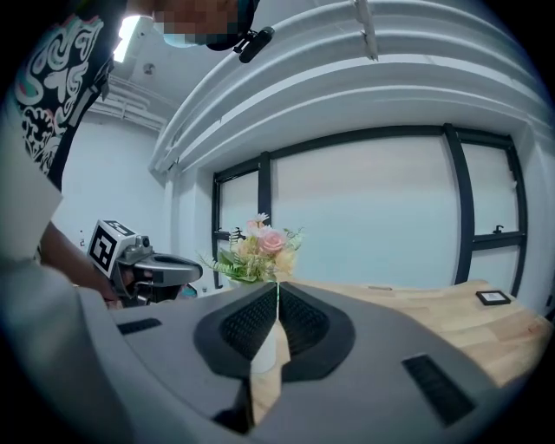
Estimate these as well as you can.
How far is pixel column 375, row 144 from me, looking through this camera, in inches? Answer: 32.7 inches
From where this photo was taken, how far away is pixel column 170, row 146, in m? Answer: 1.703 metres
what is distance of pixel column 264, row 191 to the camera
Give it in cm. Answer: 128.0 centimetres
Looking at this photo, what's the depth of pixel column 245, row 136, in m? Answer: 1.103 metres
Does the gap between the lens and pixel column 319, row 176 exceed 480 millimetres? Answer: Yes
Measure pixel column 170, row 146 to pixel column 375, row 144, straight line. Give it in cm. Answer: 283.9 centimetres
